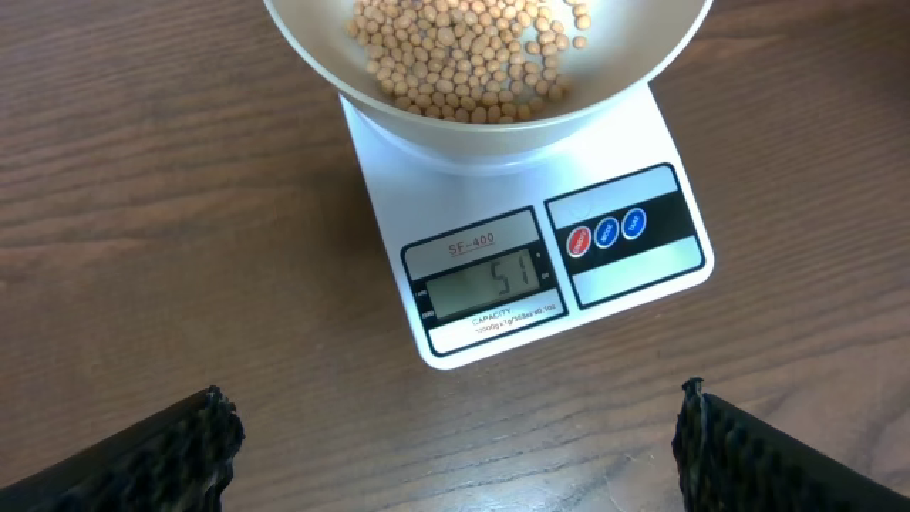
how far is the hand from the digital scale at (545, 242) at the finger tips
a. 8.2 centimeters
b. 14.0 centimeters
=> b
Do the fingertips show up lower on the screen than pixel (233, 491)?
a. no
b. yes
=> a
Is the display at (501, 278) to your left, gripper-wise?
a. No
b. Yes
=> a
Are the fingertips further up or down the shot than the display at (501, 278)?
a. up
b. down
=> b
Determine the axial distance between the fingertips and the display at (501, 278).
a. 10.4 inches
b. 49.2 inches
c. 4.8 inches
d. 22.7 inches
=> c
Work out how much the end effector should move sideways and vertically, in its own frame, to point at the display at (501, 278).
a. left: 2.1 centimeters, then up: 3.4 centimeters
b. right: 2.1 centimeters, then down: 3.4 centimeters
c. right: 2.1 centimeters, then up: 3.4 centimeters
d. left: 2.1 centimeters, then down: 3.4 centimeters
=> b
